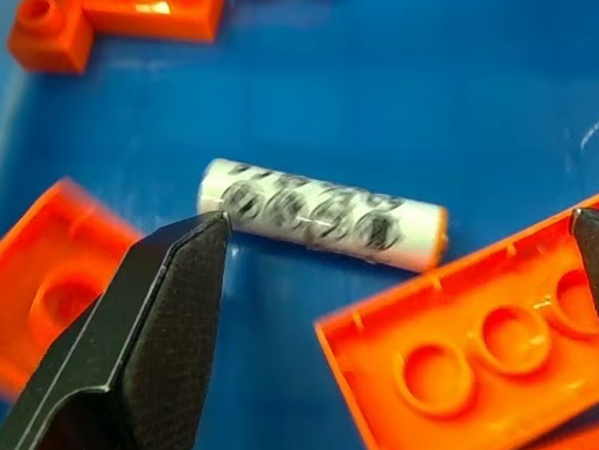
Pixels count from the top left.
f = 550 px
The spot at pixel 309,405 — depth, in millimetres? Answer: The depth is 102 millimetres.
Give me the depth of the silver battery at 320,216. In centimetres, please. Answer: Its depth is about 10.8 centimetres.
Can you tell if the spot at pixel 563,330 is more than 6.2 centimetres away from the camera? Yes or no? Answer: yes
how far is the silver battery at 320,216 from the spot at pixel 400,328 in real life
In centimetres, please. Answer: Looks like 2.6 centimetres.
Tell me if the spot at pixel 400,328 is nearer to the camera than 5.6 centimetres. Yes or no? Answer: no
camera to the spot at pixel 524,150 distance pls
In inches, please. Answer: That's 4.9 inches.
